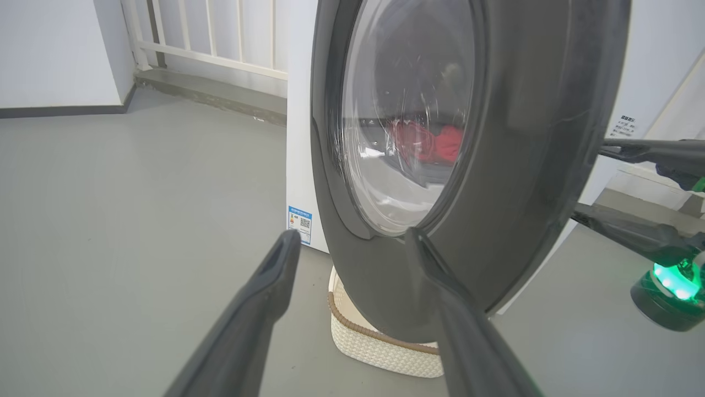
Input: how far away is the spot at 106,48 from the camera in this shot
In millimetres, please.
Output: 1182 millimetres
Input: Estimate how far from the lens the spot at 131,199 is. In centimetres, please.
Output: 82.3 centimetres
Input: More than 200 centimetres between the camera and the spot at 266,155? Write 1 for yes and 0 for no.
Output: 0
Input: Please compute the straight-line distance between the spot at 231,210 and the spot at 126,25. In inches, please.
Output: 58.0 inches
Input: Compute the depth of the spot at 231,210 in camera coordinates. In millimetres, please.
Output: 855 millimetres
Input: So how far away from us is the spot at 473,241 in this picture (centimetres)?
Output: 14.3 centimetres
